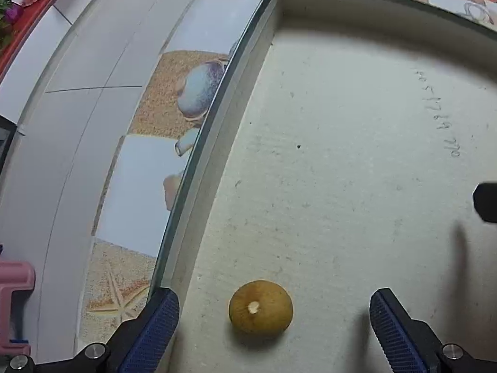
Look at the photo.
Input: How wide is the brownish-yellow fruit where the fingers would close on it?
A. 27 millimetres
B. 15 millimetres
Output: A
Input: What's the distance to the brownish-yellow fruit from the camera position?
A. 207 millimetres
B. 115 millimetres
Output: B
